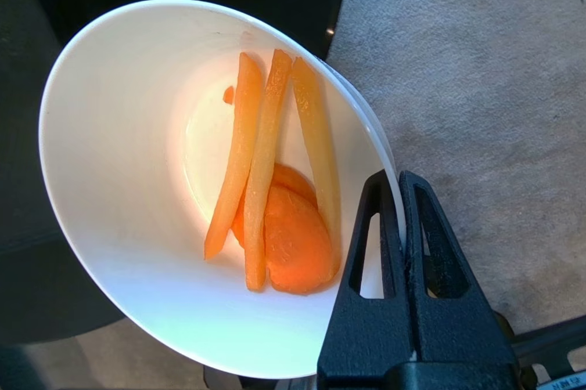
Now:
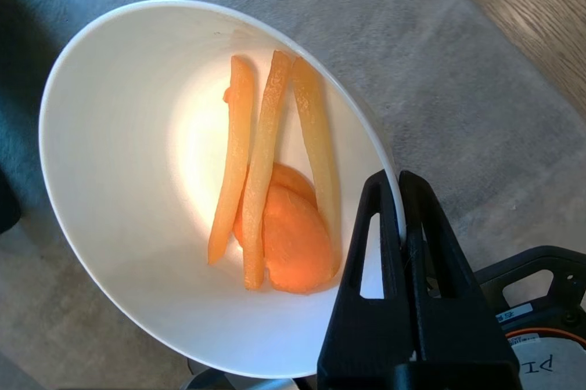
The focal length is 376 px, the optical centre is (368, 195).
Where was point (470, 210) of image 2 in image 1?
[545, 308]
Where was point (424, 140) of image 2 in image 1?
[510, 243]
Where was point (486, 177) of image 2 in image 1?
[565, 281]
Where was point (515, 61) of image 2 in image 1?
out of view
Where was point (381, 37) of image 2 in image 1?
[480, 149]
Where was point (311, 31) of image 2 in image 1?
[412, 138]
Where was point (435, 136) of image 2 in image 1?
[521, 241]
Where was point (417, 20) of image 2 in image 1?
[519, 137]
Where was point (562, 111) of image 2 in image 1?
out of view
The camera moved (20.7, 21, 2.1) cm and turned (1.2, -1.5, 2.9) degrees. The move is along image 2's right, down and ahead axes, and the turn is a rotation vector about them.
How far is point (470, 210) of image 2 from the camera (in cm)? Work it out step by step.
Same point in image 1: (545, 308)
Lens distortion: small
With the camera's turn undone = (545, 308) rotated by (-1.2, 1.5, -2.9) degrees = (564, 309)
Parallax in y = 309 − 210 = 99 px
Pixels from centre = 309 − 195 = 114 px
Depth = (focal length × move down − pixels from centre × move ahead) ÷ parallax = (376 × 21 − 114 × 2.1) ÷ 99 = (7896 − 239.4) ÷ 99 = 7656.6 ÷ 99 = 77.3 cm
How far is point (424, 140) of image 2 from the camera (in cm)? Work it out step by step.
Same point in image 1: (510, 243)
Lens distortion: small
With the camera's turn undone = (510, 243) rotated by (-1.2, 1.5, -2.9) degrees = (524, 244)
Parallax in y = 244 − 140 = 104 px
Pixels from centre = 244 − 195 = 49 px
Depth = (focal length × move down − pixels from centre × move ahead) ÷ parallax = (376 × 21 − 49 × 2.1) ÷ 104 = (7896 − 102.9) ÷ 104 = 7793.1 ÷ 104 = 74.9 cm
